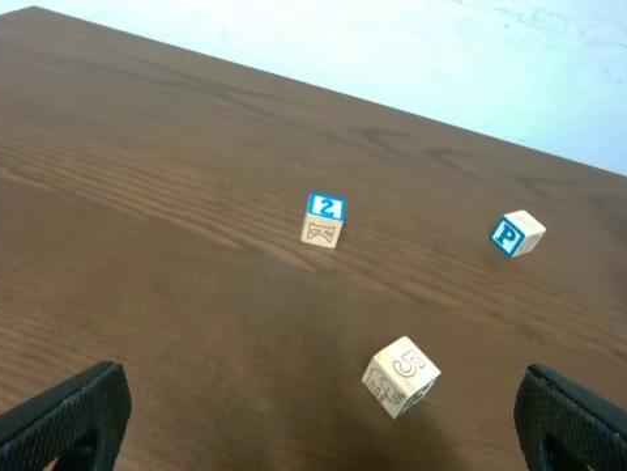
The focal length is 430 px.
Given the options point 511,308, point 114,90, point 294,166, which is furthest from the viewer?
point 114,90

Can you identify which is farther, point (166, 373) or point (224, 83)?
point (224, 83)

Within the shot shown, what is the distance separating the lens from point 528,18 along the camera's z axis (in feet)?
1.685

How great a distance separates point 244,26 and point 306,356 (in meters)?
0.493

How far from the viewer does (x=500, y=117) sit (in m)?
0.586

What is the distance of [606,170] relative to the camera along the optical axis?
1.870 ft

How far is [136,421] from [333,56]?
1.695 feet

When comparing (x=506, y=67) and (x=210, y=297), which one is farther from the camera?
(x=506, y=67)

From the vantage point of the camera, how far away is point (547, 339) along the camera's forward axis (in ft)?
1.048

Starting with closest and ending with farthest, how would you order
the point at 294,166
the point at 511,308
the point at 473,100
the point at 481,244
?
the point at 511,308 → the point at 481,244 → the point at 294,166 → the point at 473,100

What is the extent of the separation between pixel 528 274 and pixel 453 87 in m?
0.313

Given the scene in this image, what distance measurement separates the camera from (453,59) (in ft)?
1.826

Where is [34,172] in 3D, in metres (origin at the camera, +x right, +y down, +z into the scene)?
(-0.228, -0.052, 0.348)

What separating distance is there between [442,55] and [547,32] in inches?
5.01

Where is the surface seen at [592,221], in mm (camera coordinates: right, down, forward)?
(309, -15, 461)

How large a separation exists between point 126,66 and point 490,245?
473 mm

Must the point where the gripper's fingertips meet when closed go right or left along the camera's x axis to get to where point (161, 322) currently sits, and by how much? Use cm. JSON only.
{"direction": "left", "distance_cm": 9.6}

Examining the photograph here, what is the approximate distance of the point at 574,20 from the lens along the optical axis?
0.504m

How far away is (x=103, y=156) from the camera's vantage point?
383 millimetres

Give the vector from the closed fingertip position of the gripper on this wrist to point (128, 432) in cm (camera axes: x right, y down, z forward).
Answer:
(-9.5, 6.6, 12.1)

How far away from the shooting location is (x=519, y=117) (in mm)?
581

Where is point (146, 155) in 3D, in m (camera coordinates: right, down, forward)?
(-0.155, -0.075, 0.396)

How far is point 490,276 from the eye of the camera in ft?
1.184

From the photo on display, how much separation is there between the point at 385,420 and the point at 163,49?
1.833 ft

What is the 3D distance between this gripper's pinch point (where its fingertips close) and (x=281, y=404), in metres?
0.161

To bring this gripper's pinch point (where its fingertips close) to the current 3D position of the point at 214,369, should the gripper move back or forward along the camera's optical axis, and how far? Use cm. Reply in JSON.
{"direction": "forward", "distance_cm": 15.5}

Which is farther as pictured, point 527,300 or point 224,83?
point 224,83
